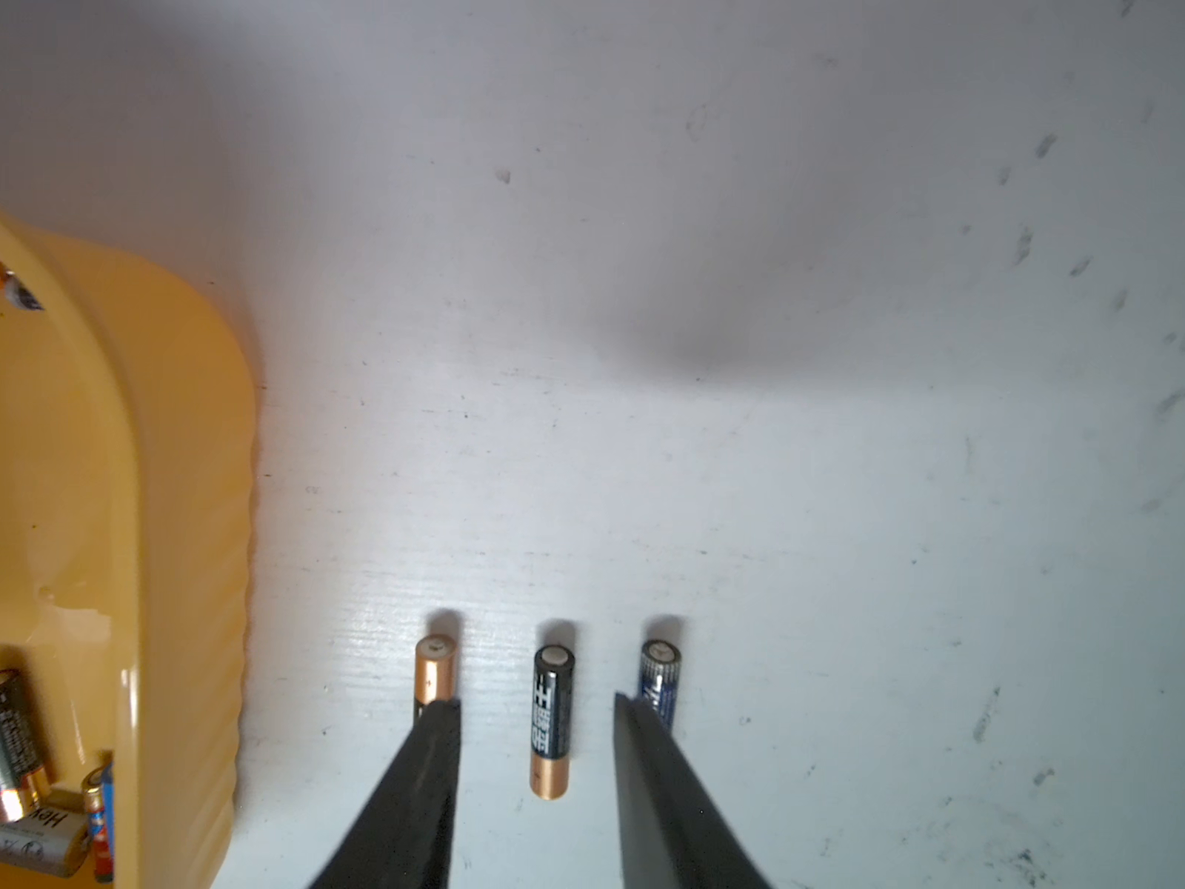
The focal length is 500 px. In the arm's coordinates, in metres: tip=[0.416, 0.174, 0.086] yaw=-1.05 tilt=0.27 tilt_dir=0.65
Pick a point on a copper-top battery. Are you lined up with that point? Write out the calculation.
Copper-top battery: at (552, 696)
Where the gripper would land: (539, 558)
Error right in the picture ≈ 0.005 m
Error up in the picture ≈ -0.040 m
Picture right, in the arm's axes = (cos(yaw), sin(yaw)) = (cos(-1.05), sin(-1.05)) = (0.498, -0.867)
Picture up, in the arm's axes = (-sin(yaw), cos(yaw)) = (0.867, 0.498)
Move = error right × picture right + error up × picture up = 0.005 × (0.498, -0.867) + (-0.040) × (0.867, 0.498) = (-0.032, -0.024) m
Target = tip + move = (0.416, 0.174) + (-0.032, -0.024) = (0.384, 0.150) m
Length of the move = √((-0.032)² + (-0.024)²) = 0.040 m
Lined up (within 0.02 m)? 0.040 ≥ 0.02, so no
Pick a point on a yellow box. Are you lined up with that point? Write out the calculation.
Yellow box: at (53, 433)
Where the gripper would land: (539, 558)
Error right in the picture ≈ -0.158 m
Error up in the picture ≈ 0.038 m
Picture right, in the arm's axes = (cos(yaw), sin(yaw)) = (cos(-1.05), sin(-1.05)) = (0.498, -0.867)
Picture up, in the arm's axes = (-sin(yaw), cos(yaw)) = (0.867, 0.498)
Move = error right × picture right + error up × picture up = -0.158 × (0.498, -0.867) + 0.038 × (0.867, 0.498) = (-0.046, 0.156) m
Target = tip + move = (0.416, 0.174) + (-0.046, 0.156) = (0.370, 0.330) m
Length of the move = √((-0.046)² + 0.156²) = 0.163 m
Lined up (within 0.02 m)? 0.163 ≥ 0.02, so no
